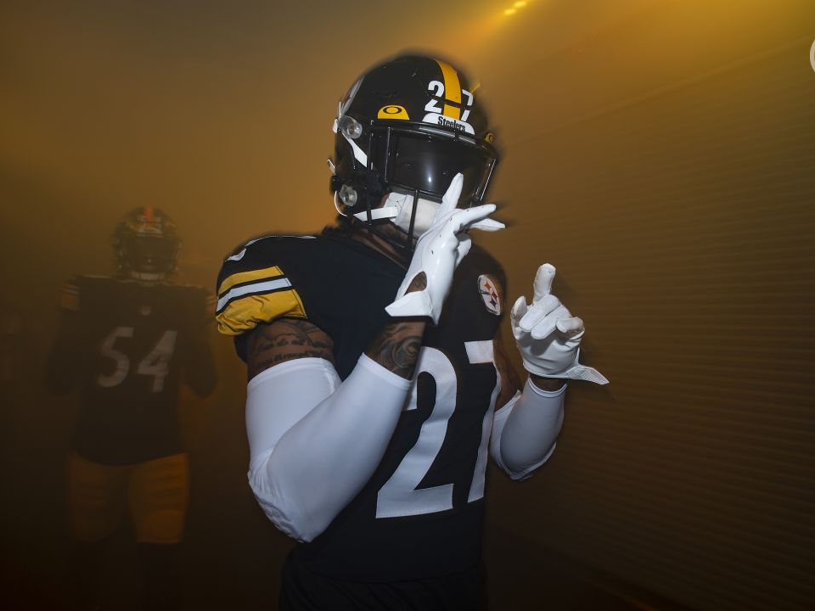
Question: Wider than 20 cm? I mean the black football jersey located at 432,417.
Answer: yes

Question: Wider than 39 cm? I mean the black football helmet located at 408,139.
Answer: no

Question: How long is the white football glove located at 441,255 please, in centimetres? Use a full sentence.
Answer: The length of the white football glove located at 441,255 is about 22.4 cm.

